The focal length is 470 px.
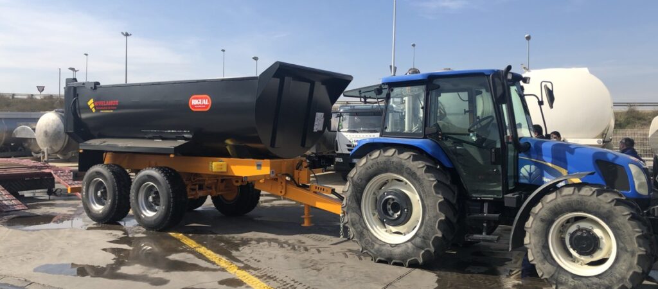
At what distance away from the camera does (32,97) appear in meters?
63.6

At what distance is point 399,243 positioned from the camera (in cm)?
549

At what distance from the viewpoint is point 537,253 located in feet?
15.0

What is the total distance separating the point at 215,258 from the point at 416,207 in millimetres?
2667

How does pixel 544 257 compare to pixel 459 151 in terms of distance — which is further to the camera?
pixel 459 151

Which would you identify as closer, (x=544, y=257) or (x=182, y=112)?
(x=544, y=257)

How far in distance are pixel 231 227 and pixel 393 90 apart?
3.92 meters

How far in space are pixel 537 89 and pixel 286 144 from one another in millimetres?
6902

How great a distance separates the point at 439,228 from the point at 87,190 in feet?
21.4

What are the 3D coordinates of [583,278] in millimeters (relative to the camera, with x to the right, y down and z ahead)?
(2372, 1247, 4359)

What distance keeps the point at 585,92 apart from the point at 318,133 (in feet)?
23.3

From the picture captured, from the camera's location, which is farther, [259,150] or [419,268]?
[259,150]

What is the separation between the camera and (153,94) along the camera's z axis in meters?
7.81

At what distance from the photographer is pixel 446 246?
17.0ft

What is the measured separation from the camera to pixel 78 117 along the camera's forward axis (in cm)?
891

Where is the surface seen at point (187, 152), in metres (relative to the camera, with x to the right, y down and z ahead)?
(-2.34, 0.13, 7.75)

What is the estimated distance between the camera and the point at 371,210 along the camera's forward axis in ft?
19.0

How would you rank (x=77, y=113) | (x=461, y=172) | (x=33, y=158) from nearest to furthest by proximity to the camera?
(x=461, y=172)
(x=77, y=113)
(x=33, y=158)

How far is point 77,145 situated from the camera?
61.9 feet

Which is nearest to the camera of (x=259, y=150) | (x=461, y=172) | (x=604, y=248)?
(x=604, y=248)

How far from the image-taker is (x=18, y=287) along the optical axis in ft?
16.3

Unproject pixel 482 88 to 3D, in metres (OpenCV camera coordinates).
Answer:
(1.74, -0.64, 5.30)

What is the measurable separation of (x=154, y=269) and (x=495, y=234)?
14.0ft
